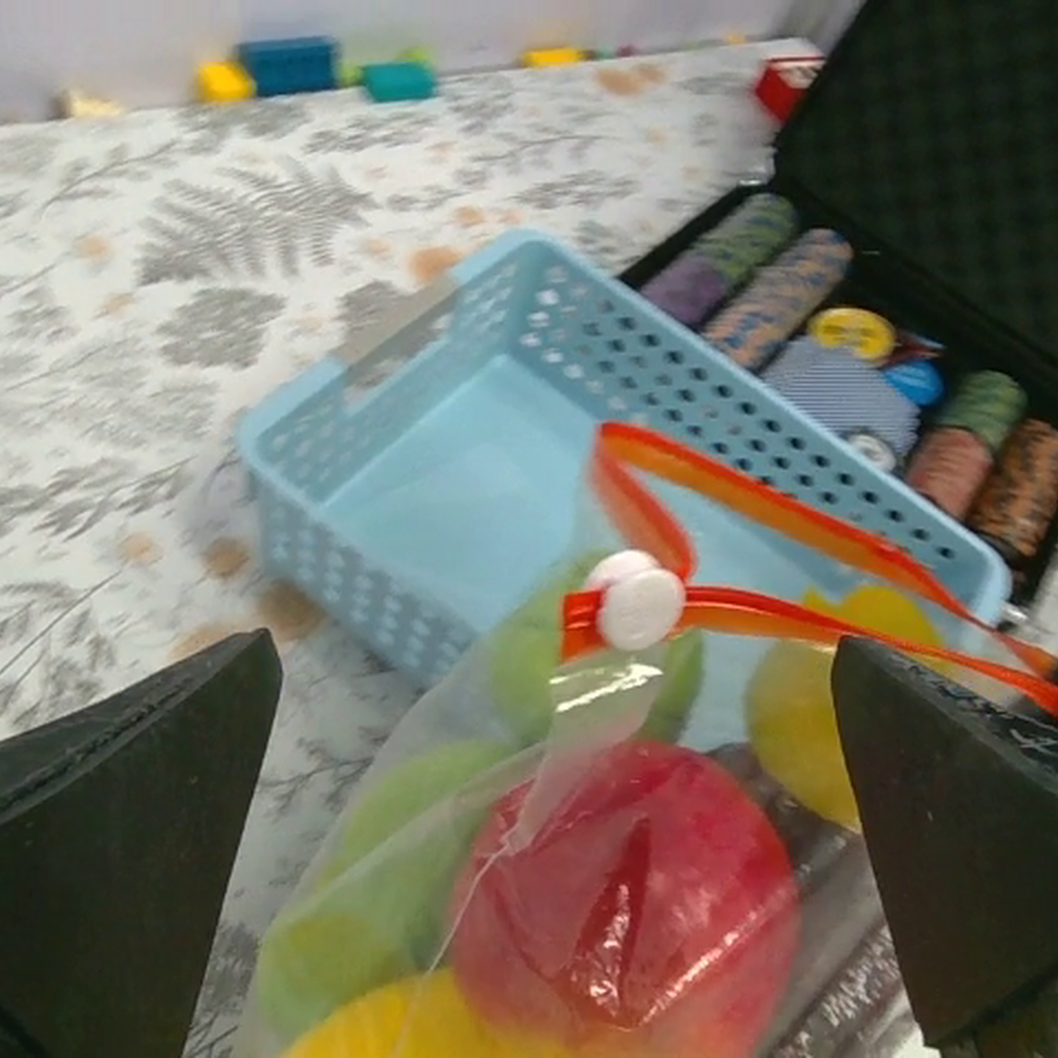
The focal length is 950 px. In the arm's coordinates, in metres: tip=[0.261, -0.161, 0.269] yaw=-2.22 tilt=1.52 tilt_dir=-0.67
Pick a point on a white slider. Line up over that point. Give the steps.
White slider: pixel (640, 611)
Going straight down, the gripper lands at: (369, 991)
Error right in the image ≈ 0.014 m
Error up in the image ≈ 0.011 m
Image right, in the arm's axes = (cos(yaw), sin(yaw)) = (cos(-2.22), sin(-2.22)) = (-0.605, -0.797)
Image up, in the arm's axes = (-sin(yaw), cos(yaw)) = (0.797, -0.605)
Move = error right × image right + error up × image up = 0.014 × (-0.605, -0.797) + 0.011 × (0.797, -0.605) = (0.000, -0.018) m
New position = tip + move = (0.261, -0.161) + (0.000, -0.018) = (0.261, -0.179) m
Length of the move = √(0.000² + (-0.018)²) = 0.018 m
Lined up already (within 0.02 m)? 0.018 < 0.02, so yes
